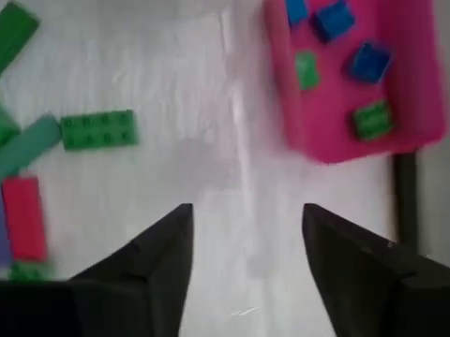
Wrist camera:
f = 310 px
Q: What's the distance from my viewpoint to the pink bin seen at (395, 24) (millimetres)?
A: 288 millimetres.
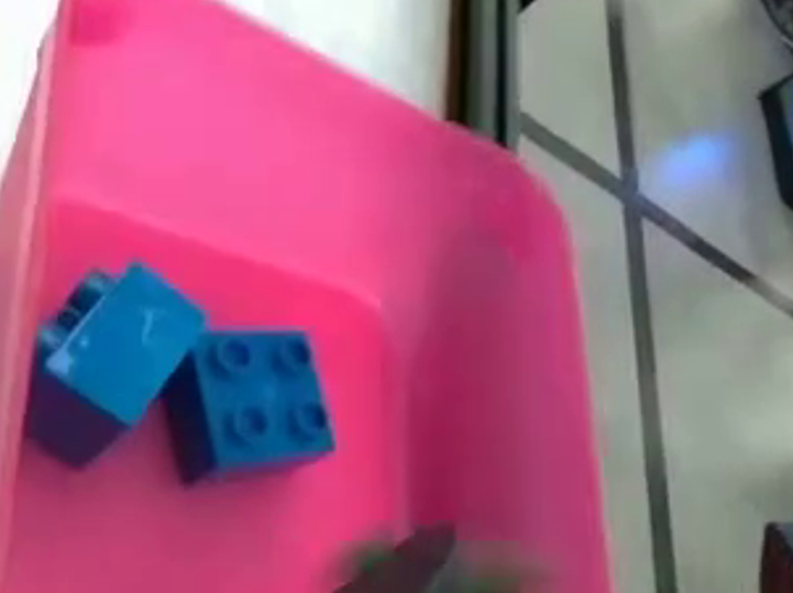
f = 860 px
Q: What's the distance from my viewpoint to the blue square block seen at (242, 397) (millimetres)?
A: 200 millimetres.
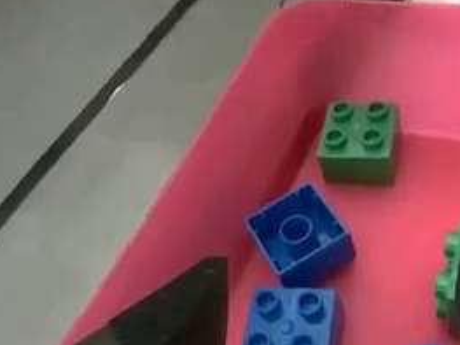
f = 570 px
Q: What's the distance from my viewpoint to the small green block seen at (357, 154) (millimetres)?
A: 242 millimetres.
